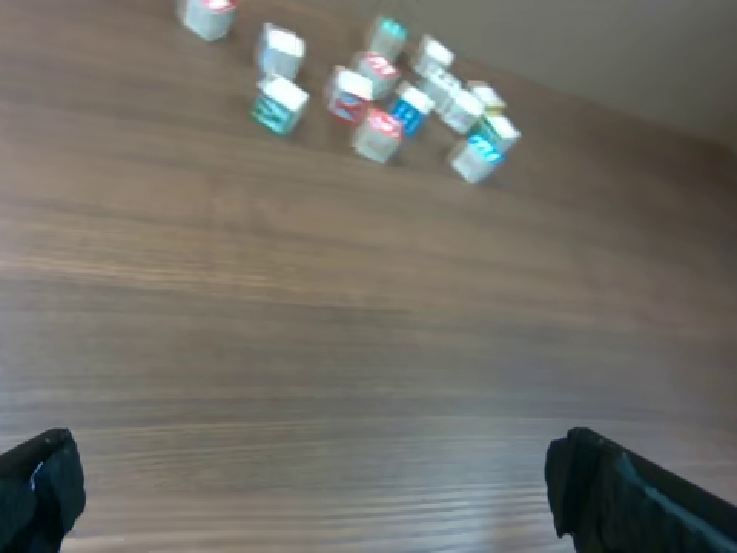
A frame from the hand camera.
- distance, fingertips to the letter cube at pixel (349, 86): 40.7 centimetres
- gripper-frame vertical shift to the bee cube at pixel (209, 28): up: 7.8 centimetres
- left or right the bee cube at pixel (209, 28): left
